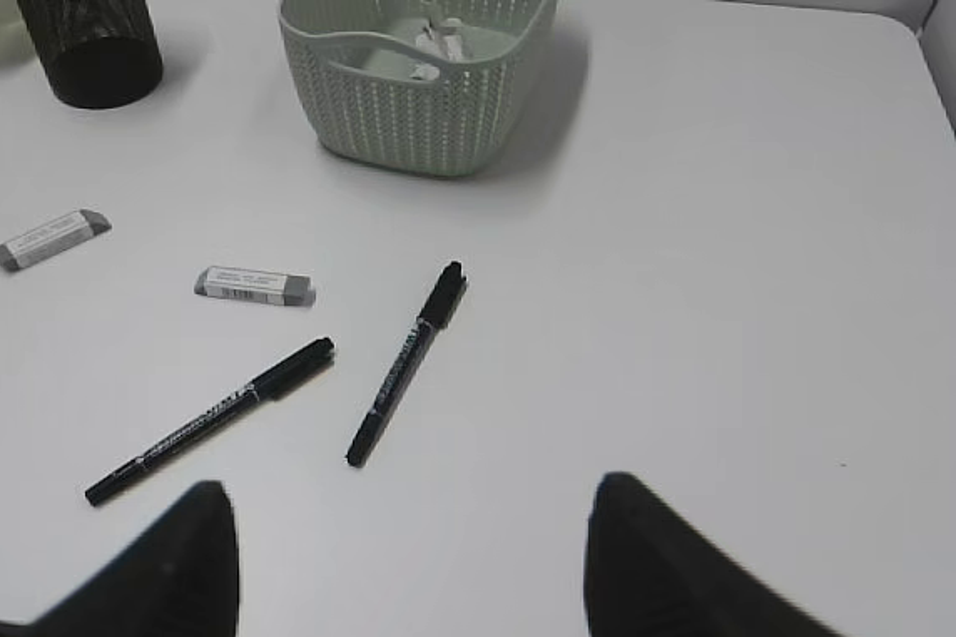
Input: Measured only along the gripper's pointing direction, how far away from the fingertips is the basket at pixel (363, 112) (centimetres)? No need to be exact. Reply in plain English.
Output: Projected onto the approach axis, the distance from the fingertips to the basket at pixel (363, 112) comes to 40 cm.
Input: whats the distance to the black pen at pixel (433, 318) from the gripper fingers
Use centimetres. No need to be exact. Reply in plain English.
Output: The Euclidean distance from the gripper fingertips to the black pen at pixel (433, 318) is 32 cm.
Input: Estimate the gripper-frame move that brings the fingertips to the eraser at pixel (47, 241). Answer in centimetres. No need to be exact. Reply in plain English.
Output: The hand-frame displacement from the fingertips to the eraser at pixel (47, 241) is 20 cm to the left, 5 cm down and 36 cm forward.
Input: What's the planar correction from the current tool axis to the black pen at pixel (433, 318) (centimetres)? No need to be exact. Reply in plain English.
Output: Aligning the claw with the black pen at pixel (433, 318) in the end effector's frame takes 1 cm to the right and 8 cm down.
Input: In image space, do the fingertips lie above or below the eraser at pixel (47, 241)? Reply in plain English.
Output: In the photo, the fingertips are below the eraser at pixel (47, 241).
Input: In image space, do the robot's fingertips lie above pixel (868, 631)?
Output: Yes.
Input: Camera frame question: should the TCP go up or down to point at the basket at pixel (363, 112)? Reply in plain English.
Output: To line up on the basket at pixel (363, 112), the camera view shows the gripper should go up.
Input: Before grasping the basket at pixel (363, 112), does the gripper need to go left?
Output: Yes
